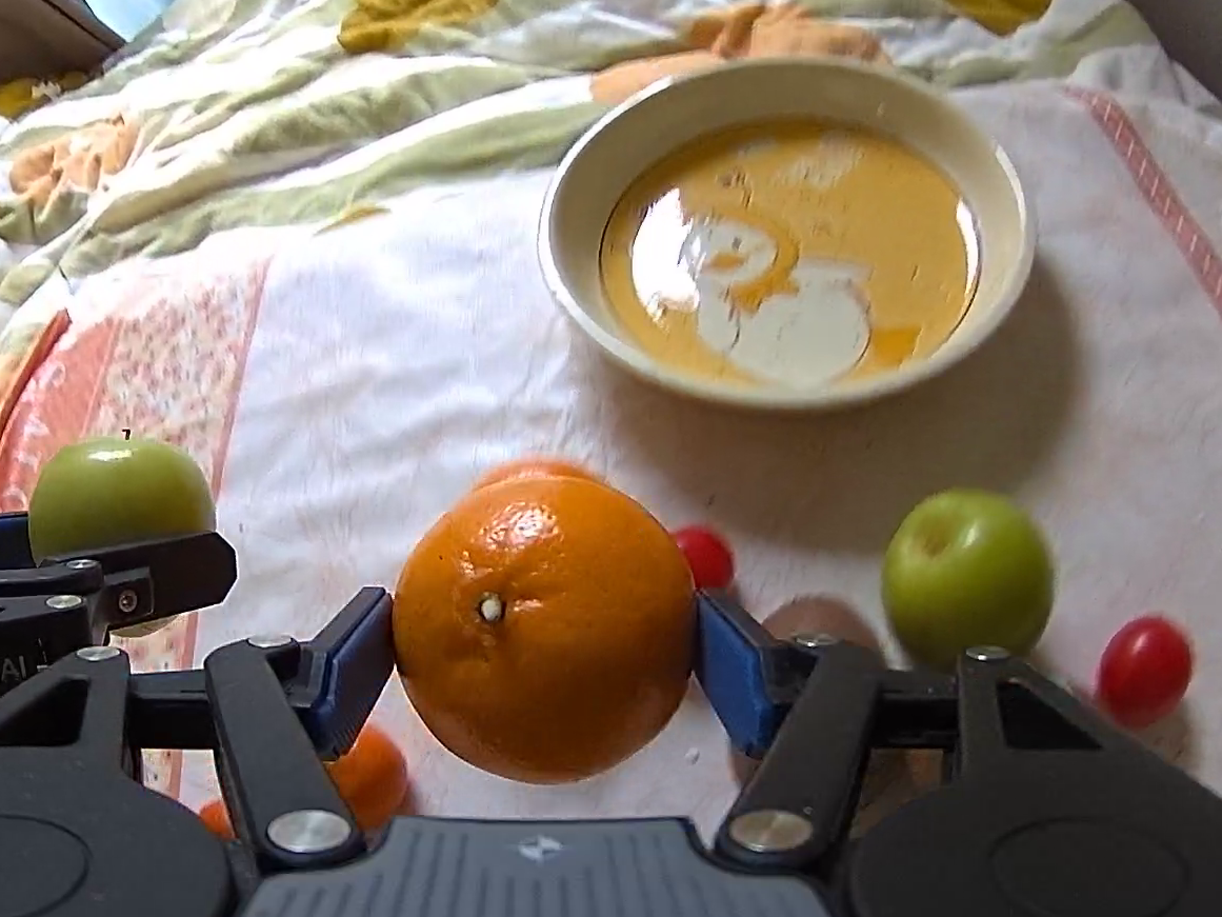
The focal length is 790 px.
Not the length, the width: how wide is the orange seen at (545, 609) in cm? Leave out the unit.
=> 5.0
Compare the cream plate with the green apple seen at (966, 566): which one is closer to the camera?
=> green apple
